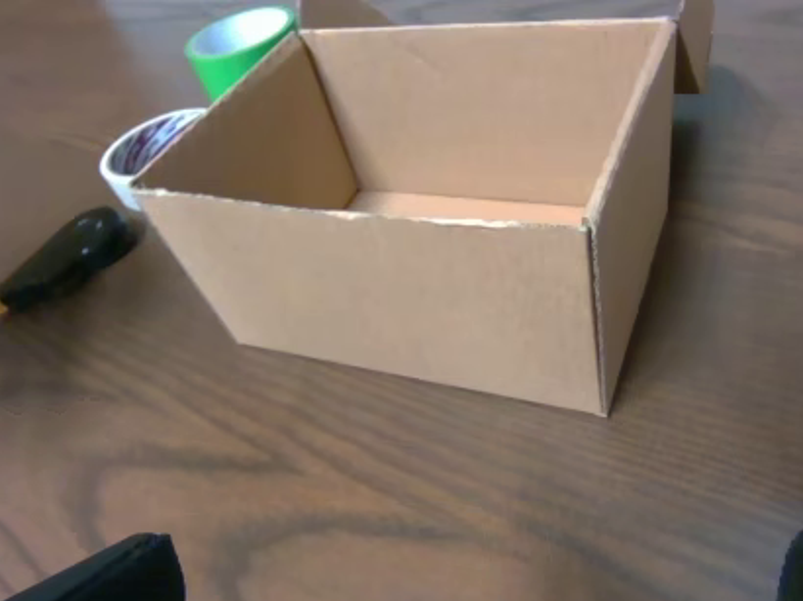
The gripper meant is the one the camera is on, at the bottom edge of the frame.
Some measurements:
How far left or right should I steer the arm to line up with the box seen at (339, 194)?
3.2 inches left
